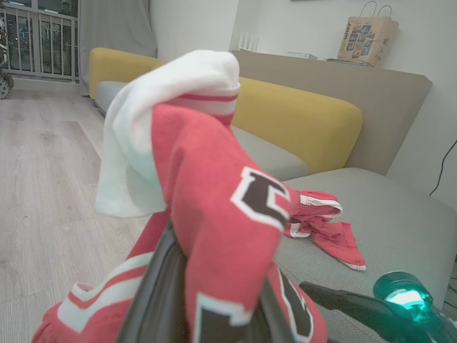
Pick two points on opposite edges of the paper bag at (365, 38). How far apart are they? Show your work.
True size: about 28.9 cm
Opposite edges: (345, 32), (391, 46)
Apparent size = sqrt((391 - 345)^2 + (46 - 32)^2) = 48 px
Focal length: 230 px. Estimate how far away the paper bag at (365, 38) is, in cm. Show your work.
Distance from the camera = focal length * true size / apparent size = 230 * 28.9 / 48 = 138.5 cm
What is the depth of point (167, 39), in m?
3.039
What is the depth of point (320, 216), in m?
0.523
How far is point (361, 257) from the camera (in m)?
0.481
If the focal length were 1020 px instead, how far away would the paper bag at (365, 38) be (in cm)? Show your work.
Distance from the camera = focal length * true size / apparent size = 1020 * 28.9 / 48 = 614.1 cm
